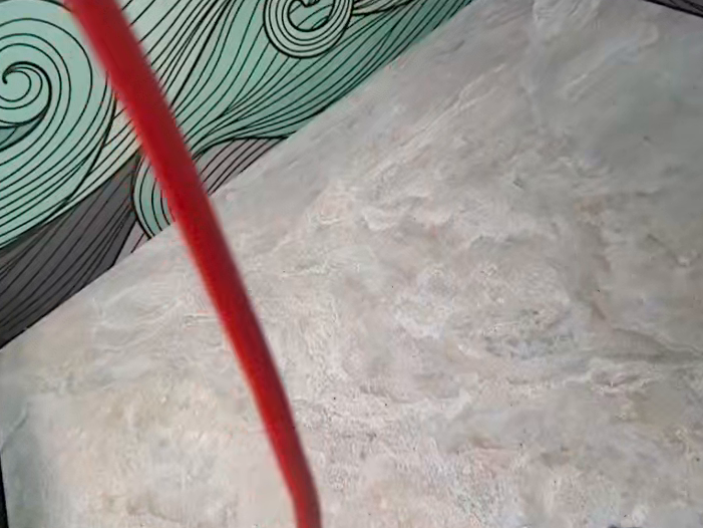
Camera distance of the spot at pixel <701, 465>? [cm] 39.2 cm
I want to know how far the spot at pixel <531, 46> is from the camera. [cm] 67.0 cm
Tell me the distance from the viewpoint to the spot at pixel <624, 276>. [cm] 47.8 cm
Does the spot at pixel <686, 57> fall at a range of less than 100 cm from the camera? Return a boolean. True
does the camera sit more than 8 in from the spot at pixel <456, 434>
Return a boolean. True
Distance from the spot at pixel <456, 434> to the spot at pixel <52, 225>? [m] 0.480 m
